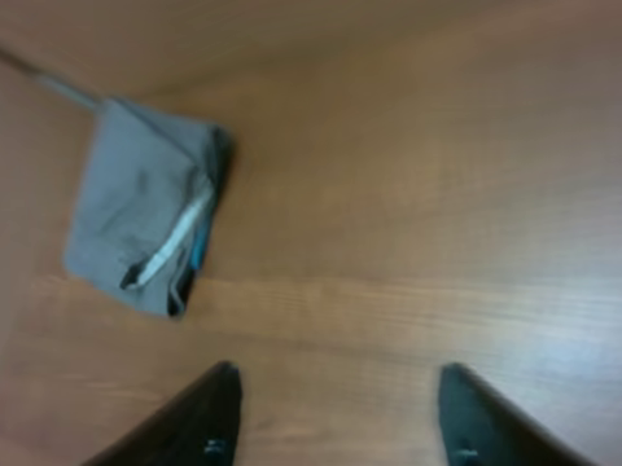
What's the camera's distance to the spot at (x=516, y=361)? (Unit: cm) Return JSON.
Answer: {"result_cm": 37.3}
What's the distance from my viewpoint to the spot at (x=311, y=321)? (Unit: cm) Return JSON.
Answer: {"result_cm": 50.3}
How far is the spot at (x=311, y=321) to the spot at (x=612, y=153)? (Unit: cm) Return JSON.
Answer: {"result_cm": 36.3}
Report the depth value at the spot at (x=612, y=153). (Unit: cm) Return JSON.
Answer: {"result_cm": 38.6}
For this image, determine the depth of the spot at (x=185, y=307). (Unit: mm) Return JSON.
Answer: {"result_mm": 623}
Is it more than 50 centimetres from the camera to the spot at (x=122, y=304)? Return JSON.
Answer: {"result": true}
